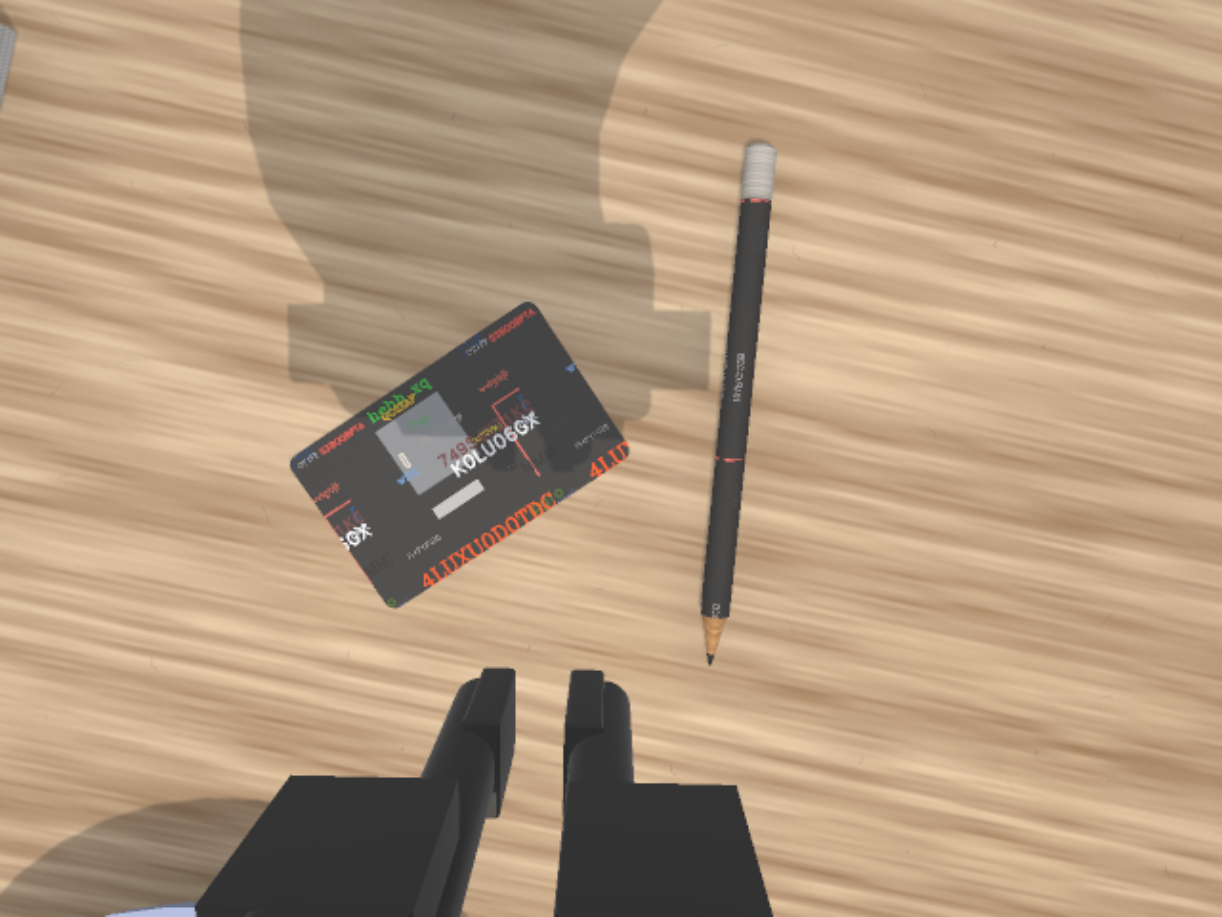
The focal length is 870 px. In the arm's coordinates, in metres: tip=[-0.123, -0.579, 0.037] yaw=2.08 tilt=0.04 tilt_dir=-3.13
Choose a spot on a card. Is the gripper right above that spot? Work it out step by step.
Card: pixel (461, 455)
Spot straight below the gripper: (565, 560)
Offset right in the image: about -0.031 m
Offset up in the image: about 0.031 m
Image right, in the arm's axes = (cos(yaw), sin(yaw)) = (cos(2.08), sin(2.08)) = (-0.487, 0.873)
Image up, in the arm's axes = (-sin(yaw), cos(yaw)) = (-0.873, -0.487)
Move = offset right * image right + offset up * image up = -0.031 * (-0.487, 0.873) + 0.031 * (-0.873, -0.487) = (-0.012, -0.042) m
New position = tip + move = (-0.123, -0.579) + (-0.012, -0.042) = (-0.135, -0.621) m
Length of the move = sqrt((-0.012)^2 + (-0.042)^2) = 0.044 m
Lined up (within 0.02 m)? 0.044 >= 0.02, so no
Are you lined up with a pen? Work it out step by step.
Pen: pixel (737, 390)
Spot straight below the gripper: (565, 560)
Offset right in the image: about 0.048 m
Offset up in the image: about 0.052 m
Image right, in the arm's axes = (cos(yaw), sin(yaw)) = (cos(2.08), sin(2.08)) = (-0.487, 0.873)
Image up, in the arm's axes = (-sin(yaw), cos(yaw)) = (-0.873, -0.487)
Move = offset right * image right + offset up * image up = 0.048 * (-0.487, 0.873) + 0.052 * (-0.873, -0.487) = (-0.069, 0.017) m
New position = tip + move = (-0.123, -0.579) + (-0.069, 0.017) = (-0.192, -0.562) m
Length of the move = sqrt((-0.069)^2 + 0.017^2) = 0.071 m
Lined up (within 0.02 m)? 0.071 >= 0.02, so no
